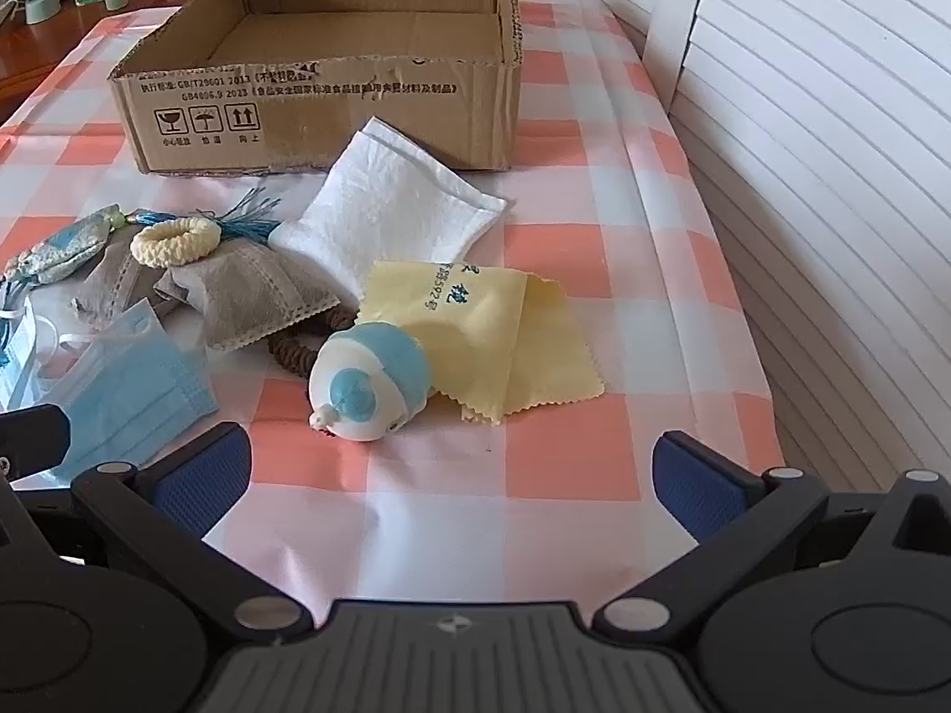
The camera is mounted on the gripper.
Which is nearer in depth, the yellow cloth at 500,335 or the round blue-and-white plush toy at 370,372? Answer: the round blue-and-white plush toy
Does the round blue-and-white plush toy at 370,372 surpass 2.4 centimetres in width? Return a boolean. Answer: true
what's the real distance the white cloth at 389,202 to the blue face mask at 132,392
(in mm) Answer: roughly 170 millimetres
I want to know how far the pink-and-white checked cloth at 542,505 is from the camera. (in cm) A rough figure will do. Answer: roughly 24 centimetres
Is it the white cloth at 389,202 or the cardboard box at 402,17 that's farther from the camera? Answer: the cardboard box
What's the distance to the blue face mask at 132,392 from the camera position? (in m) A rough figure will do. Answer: roughly 0.24 metres
